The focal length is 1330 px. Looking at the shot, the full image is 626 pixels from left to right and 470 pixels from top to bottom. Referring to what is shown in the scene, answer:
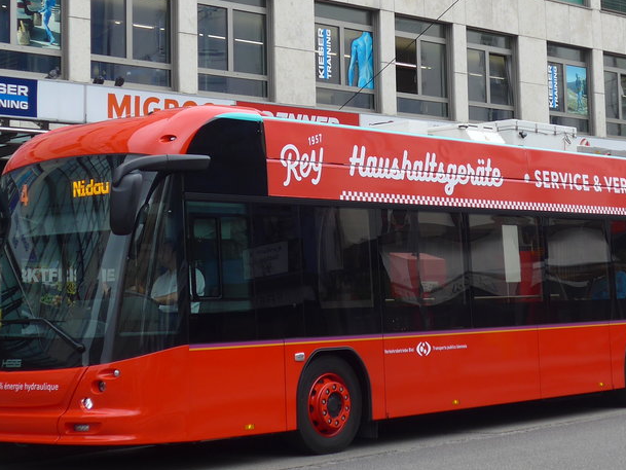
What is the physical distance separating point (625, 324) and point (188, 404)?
7461 millimetres

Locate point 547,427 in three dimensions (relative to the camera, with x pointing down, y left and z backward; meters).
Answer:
(2.09, -2.55, -14.54)

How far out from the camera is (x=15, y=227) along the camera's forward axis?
37.9 ft

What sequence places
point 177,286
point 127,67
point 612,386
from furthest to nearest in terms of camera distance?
point 127,67 → point 612,386 → point 177,286

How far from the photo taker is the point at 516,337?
14.6m

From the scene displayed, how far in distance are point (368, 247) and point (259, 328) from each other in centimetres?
173

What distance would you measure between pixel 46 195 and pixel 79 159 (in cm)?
43

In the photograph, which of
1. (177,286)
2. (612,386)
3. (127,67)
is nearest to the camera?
(177,286)

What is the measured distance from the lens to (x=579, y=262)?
15.8 meters

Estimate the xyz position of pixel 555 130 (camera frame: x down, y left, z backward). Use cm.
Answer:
(-142, -329, -1785)

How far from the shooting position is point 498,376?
46.7 ft

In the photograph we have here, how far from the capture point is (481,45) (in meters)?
26.0

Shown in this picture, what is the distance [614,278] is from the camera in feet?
53.8

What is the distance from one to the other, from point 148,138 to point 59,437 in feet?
8.21

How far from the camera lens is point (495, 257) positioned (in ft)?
47.4

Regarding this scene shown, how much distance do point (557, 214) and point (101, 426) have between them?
6981mm

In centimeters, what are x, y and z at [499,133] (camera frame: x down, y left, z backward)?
(-128, -236, -1672)

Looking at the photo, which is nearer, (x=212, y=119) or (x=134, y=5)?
(x=212, y=119)

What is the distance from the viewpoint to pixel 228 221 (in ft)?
37.7

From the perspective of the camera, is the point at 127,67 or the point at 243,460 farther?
the point at 127,67

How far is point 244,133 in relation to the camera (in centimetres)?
1177

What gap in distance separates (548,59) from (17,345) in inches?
732
